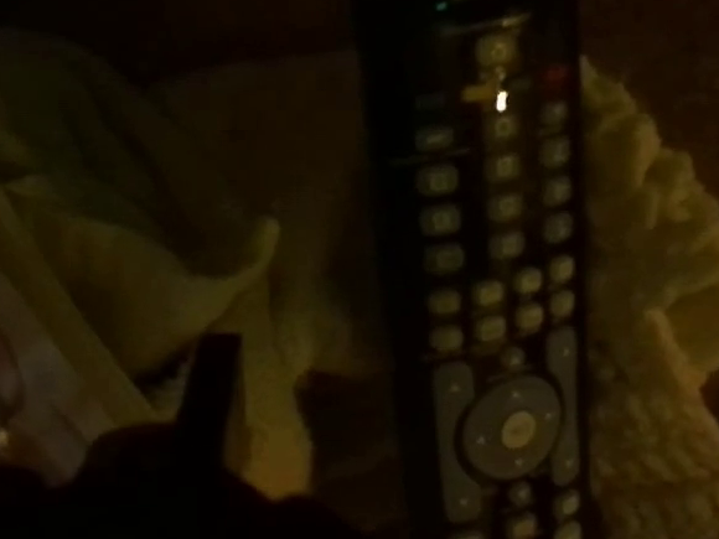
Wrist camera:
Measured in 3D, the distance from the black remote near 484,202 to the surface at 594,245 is 34 millimetres.
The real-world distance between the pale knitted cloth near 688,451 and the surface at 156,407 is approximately 126 millimetres.
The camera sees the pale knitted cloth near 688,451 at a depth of 221 millimetres.
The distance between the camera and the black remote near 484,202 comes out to 187 millimetres.
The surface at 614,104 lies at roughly 199 millimetres from the camera.
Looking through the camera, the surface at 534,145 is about 187 millimetres away.
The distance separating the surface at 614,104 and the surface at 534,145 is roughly 25 millimetres.
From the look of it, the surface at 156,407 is 188 millimetres from the camera.
